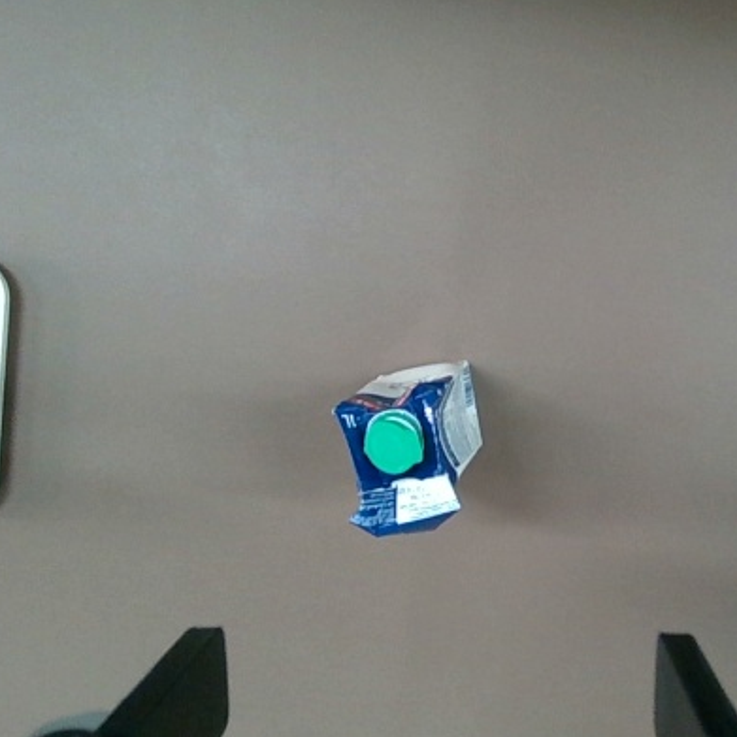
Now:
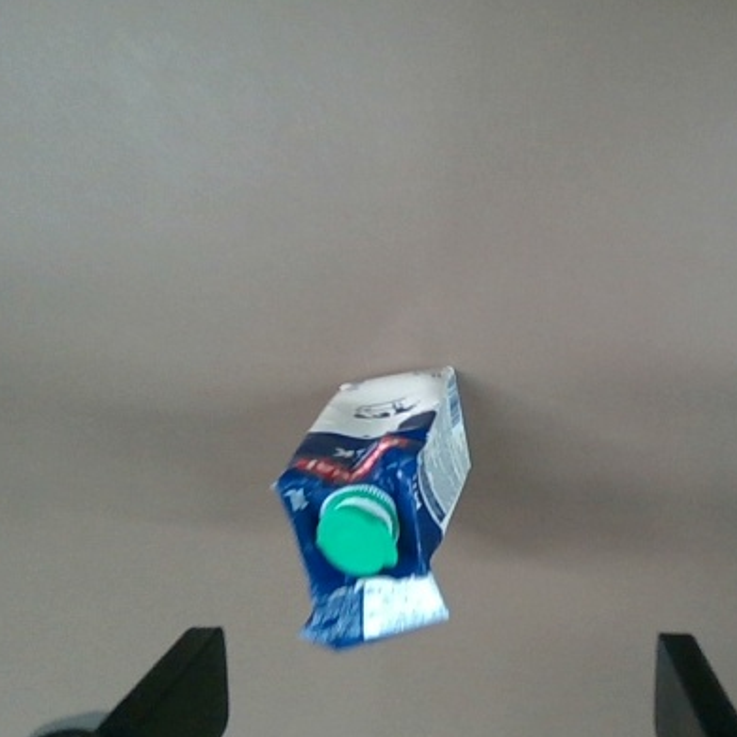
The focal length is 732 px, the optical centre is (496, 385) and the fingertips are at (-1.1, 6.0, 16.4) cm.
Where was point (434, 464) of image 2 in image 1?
[451, 427]
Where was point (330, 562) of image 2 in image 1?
[374, 464]
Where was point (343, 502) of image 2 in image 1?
[384, 419]
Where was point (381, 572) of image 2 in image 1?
[411, 472]
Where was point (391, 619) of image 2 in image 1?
[417, 510]
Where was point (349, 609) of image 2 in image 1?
[386, 503]
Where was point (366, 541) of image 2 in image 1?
[400, 445]
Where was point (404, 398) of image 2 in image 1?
[428, 375]
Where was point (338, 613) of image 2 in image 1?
[378, 506]
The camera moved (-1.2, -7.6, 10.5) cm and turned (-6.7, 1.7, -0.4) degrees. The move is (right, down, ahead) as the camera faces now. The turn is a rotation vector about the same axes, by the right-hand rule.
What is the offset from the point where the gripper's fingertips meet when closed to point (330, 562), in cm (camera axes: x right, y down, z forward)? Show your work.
In image 1: (374, 464)
Lens distortion: small
Corrected for the turn = (374, 464) rotated by (6.7, -1.7, 0.4) degrees = (352, 377)
Parallax in y = 377 - 562 = -185 px
Pixels from centre = 377 - 385 = -8 px
Depth = (focal length * move down - pixels from centre * move ahead) / parallax = (732 * (-7.6) - (-8) * 10.5) / (-185) = (-5563.2 - (-84)) / (-185) = -5479.2 / (-185) = 29.6 cm
Right of the camera = (x - centre x) * depth / focal length = (330 - 496) * 29.6 / 732 = -6.7 cm
Down from the camera = (y - centre y) * depth / focal length = (562 - 385) * 29.6 / 732 = 7.2 cm
Offset = (right, down, depth) - fingertips = (-6.7, 7.2, 29.6) - (-1.1, 6.0, 16.4) = (-5.6, 1.2, 13.2) cm
Between the fingers? no
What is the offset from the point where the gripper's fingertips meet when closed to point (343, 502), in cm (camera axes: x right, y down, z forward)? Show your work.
In image 1: (384, 419)
Lens distortion: small
Corrected for the turn = (384, 419) rotated by (6.7, -1.7, 0.4) degrees = (362, 332)
Parallax in y = 332 - 502 = -170 px
Pixels from centre = 332 - 385 = -53 px
Depth = (focal length * move down - pixels from centre * move ahead) / parallax = (732 * (-7.6) - (-53) * 10.5) / (-170) = (-5563.2 - (-556.5)) / (-170) = -5006.7 / (-170) = 29.5 cm
Right of the camera = (x - centre x) * depth / focal length = (343 - 496) * 29.5 / 732 = -6.2 cm
Down from the camera = (y - centre y) * depth / focal length = (502 - 385) * 29.5 / 732 = 4.7 cm
Offset = (right, down, depth) - fingertips = (-6.2, 4.7, 29.5) - (-1.1, 6.0, 16.4) = (-5.1, -1.3, 13.1) cm
Between the fingers? no
